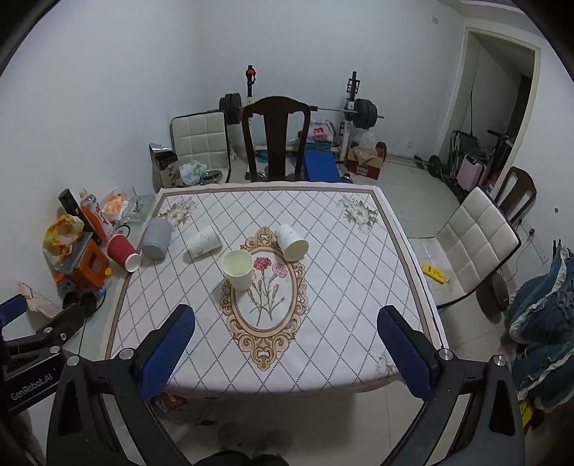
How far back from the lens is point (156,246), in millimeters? 545 millimeters
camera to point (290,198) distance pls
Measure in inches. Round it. 31 inches
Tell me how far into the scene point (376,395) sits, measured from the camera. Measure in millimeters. 919 millimeters
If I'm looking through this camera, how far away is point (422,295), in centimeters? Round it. 54 centimeters
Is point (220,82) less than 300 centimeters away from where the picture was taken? Yes
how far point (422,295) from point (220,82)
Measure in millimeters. 2456 millimeters
